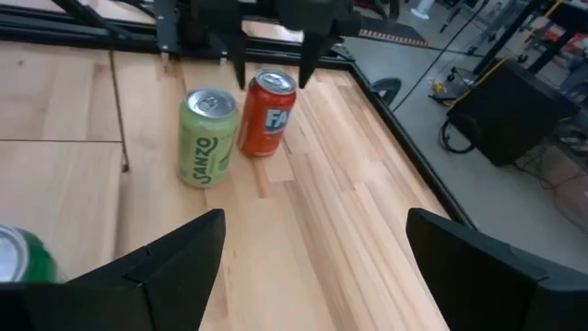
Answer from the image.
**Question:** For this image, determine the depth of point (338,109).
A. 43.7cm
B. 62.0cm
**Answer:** B.

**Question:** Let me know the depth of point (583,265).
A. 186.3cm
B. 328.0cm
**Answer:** A.

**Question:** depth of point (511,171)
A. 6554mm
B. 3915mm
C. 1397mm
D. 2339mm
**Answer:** D.

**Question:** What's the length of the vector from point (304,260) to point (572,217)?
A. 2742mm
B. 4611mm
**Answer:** A.

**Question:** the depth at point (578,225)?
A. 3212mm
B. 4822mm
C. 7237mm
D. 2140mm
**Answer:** D.

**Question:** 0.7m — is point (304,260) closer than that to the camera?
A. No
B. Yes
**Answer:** B.

